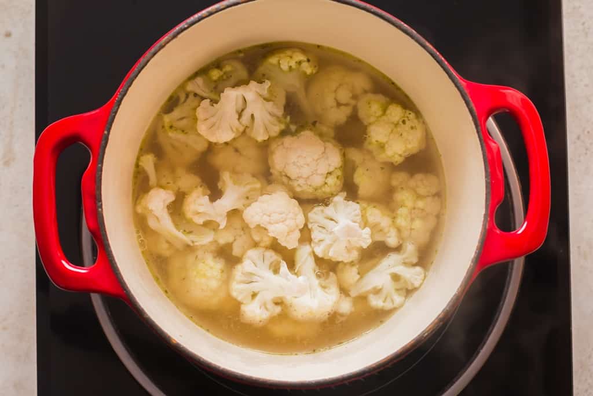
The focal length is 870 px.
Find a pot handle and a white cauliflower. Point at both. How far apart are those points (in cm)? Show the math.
Pot handle: pixel (47, 205), depth ≈ 47.8 cm
White cauliflower: pixel (242, 114), depth ≈ 54.1 cm
Difference across the image ≈ 11.7 cm
Depth difference = 54.1 - 47.8 = 6.3 cm
Straight-line distance = sqrt(difference across the image^2 + depth difference^2) = sqrt(11.7^2 + 6.3^2) = 13.3 cm
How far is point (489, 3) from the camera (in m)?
0.543
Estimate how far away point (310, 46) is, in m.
0.551
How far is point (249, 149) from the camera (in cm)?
54.9
